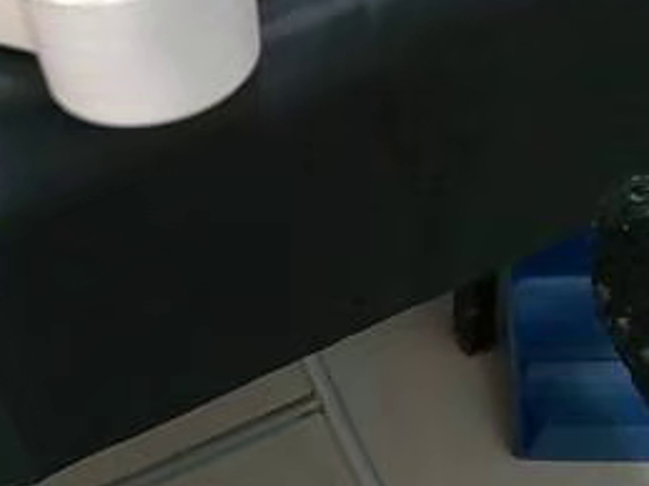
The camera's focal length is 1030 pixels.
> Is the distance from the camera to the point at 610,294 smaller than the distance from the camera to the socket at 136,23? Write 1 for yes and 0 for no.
1
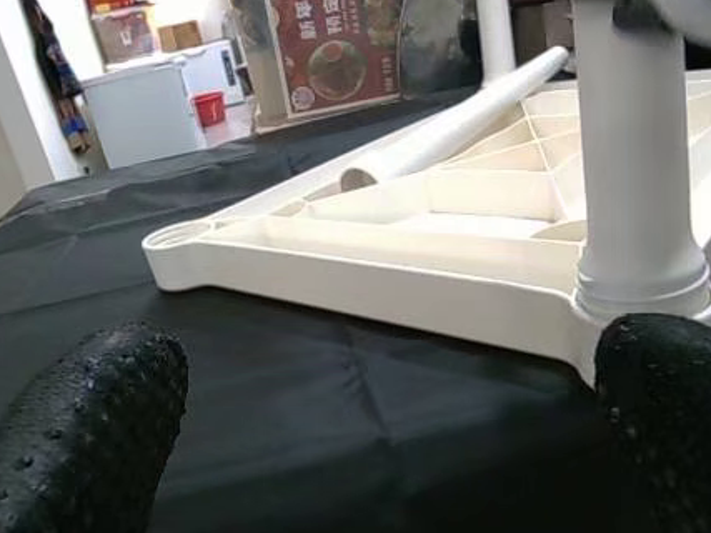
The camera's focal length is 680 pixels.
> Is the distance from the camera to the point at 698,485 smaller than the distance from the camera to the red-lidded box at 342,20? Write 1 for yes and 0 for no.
1
